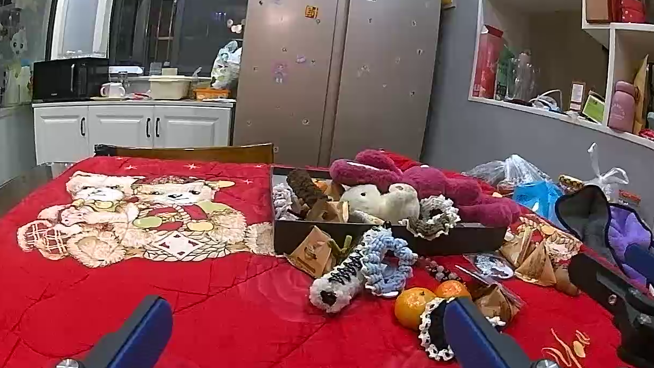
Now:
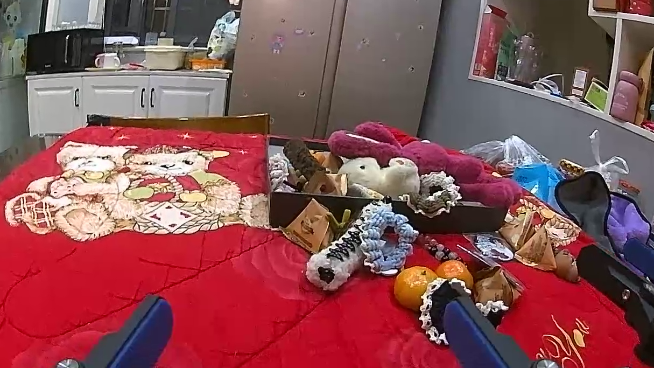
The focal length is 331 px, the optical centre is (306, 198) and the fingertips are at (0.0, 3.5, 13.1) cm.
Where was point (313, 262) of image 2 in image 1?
[316, 286]
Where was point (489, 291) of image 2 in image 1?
[486, 308]
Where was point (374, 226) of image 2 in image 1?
[374, 250]
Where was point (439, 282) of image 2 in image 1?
[437, 301]
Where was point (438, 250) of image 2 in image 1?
[438, 272]
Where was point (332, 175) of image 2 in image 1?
[334, 203]
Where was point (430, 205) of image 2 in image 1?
[429, 228]
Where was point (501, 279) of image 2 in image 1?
[499, 296]
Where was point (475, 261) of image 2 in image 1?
[474, 280]
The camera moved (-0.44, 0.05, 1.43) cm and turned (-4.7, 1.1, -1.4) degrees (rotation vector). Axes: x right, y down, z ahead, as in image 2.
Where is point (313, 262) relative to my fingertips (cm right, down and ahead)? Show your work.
Same point in image 1: (316, 286)
Lens distortion: small
Without the rotation = (316, 286) rotated by (4.7, -1.1, 1.4) degrees = (308, 258)
Parallax in x = 308 - 313 = -5 px, too small to triangulate
Depth ~ 25.5 cm
Right of the camera = (x - centre x) * depth / focal length = (313 - 306) * 25.5 / 331 = 0.5 cm
Down from the camera = (y - centre y) * depth / focal length = (262 - 198) * 25.5 / 331 = 4.9 cm
Offset = (right, down, depth) - fingertips = (0.5, 4.9, 25.5) - (0.0, 3.5, 13.1) = (0.5, 1.4, 12.4) cm
Would the fingertips close on that exact spot? no
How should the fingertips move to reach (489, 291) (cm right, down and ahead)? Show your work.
Same point in image 1: (486, 308)
Lens distortion: too large to triangulate
Depth ~ 24.5 cm
Right of the camera ~ 15.7 cm
Down from the camera ~ 8.0 cm
Offset = (right, down, depth) - fingertips = (15.7, 8.0, 24.5) - (0.0, 3.5, 13.1) = (15.7, 4.5, 11.4) cm
Would the fingertips close on that exact spot? no
